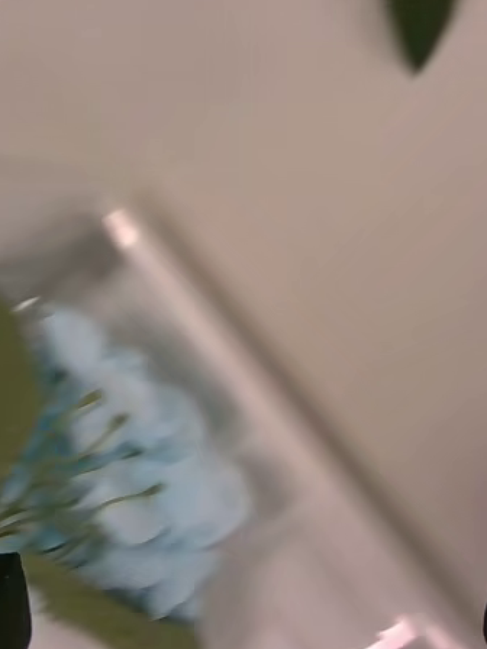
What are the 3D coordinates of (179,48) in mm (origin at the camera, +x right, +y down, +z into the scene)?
(-36, -154, 307)

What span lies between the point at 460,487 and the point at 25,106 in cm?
31.7

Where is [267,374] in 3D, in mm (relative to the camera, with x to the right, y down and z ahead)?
(13, 27, 309)

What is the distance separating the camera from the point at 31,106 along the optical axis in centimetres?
31.3

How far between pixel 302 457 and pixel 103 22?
0.866ft

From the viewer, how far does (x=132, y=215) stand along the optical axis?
311mm

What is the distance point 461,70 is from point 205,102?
0.464 ft

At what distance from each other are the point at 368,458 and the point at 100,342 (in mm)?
153

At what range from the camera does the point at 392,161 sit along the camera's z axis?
0.989 ft

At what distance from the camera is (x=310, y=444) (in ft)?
1.012

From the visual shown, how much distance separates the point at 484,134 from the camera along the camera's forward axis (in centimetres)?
29.8

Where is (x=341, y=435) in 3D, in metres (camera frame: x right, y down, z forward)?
(0.053, 0.059, 0.307)

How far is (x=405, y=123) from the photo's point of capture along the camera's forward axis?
0.300m

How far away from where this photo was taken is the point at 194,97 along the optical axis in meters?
0.307

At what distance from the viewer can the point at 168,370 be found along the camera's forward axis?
31.0 centimetres

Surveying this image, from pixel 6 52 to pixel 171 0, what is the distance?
98 millimetres

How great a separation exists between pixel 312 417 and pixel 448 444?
74 millimetres

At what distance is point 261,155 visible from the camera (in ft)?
1.004
